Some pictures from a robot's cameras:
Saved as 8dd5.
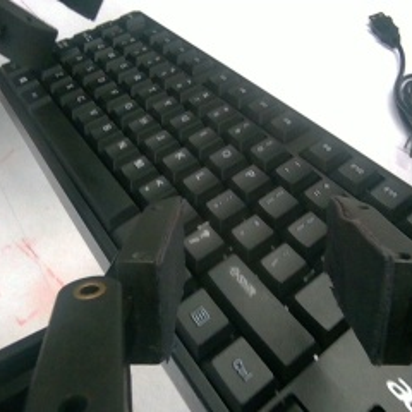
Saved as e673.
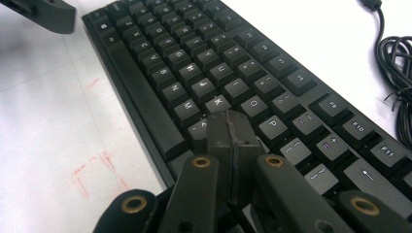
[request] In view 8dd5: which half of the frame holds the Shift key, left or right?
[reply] right
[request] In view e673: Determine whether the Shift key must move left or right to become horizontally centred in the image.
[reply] left
